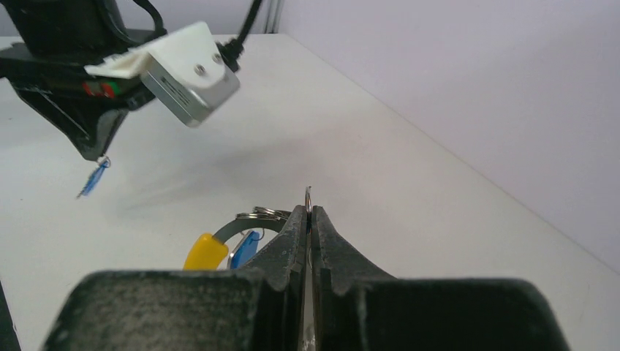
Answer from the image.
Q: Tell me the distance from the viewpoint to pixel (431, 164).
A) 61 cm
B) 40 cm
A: A
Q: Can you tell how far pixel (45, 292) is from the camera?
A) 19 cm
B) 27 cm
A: B
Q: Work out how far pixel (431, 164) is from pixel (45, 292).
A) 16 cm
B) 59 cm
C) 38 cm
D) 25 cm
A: B
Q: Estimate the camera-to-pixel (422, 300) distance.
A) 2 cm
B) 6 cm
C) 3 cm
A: C
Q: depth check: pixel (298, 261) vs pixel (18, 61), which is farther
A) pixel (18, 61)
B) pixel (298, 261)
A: A
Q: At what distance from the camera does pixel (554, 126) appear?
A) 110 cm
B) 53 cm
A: B
